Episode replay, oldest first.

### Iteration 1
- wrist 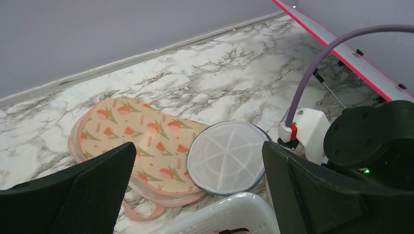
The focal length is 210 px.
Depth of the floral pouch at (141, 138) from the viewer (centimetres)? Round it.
43 cm

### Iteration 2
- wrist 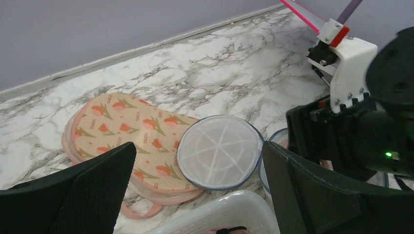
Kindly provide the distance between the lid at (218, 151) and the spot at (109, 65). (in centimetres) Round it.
39 cm
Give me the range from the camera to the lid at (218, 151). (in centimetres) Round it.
39 cm
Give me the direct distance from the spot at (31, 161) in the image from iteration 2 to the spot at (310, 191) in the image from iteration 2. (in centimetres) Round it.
51 cm
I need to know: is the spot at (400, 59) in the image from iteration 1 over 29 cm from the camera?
yes

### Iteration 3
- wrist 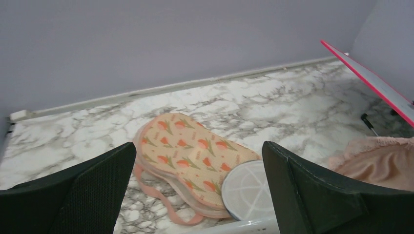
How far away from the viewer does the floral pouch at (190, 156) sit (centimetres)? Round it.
48 cm
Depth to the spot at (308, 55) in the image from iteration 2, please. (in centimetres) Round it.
22 cm

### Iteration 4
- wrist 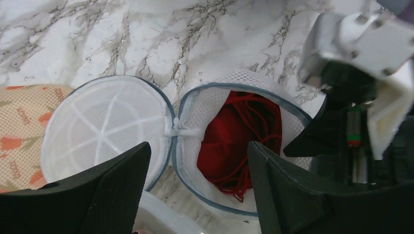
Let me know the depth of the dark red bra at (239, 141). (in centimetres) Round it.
29 cm
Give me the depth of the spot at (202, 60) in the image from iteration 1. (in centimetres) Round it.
61 cm

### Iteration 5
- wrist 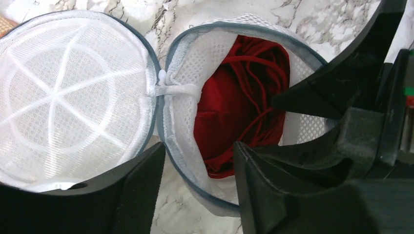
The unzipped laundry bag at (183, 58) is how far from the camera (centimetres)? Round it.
15 cm

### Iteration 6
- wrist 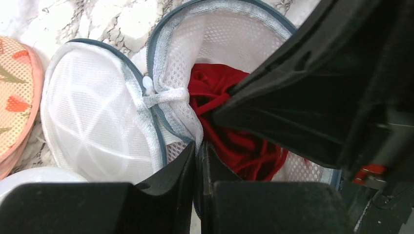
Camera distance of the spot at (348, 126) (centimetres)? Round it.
9 cm
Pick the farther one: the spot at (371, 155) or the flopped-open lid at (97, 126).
the flopped-open lid at (97, 126)
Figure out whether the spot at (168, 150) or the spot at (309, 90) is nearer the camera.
the spot at (309, 90)
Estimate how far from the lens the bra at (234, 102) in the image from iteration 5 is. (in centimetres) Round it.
21 cm
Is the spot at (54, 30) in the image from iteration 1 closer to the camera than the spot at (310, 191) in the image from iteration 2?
no
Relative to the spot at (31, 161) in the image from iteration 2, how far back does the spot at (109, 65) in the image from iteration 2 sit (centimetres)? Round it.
15 cm
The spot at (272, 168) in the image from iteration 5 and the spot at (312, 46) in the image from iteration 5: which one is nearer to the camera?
the spot at (272, 168) in the image from iteration 5
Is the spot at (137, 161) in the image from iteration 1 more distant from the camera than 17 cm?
yes
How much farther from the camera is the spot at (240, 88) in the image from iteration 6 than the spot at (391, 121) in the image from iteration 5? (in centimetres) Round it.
5 cm
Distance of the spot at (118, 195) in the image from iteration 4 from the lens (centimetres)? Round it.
10 cm
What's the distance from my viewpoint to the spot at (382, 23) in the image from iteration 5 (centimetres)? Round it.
11 cm
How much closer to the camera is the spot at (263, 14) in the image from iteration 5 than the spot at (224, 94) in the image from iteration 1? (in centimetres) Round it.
26 cm
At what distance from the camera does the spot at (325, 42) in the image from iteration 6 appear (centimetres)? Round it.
7 cm
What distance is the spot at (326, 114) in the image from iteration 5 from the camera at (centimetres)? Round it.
18 cm
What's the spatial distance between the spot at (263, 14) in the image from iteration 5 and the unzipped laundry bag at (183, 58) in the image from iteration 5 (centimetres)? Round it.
19 cm
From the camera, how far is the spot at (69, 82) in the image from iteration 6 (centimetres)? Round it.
18 cm
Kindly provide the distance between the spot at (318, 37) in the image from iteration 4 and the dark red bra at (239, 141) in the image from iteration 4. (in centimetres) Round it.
20 cm
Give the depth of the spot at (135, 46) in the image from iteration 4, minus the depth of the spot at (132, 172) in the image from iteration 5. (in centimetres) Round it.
24 cm
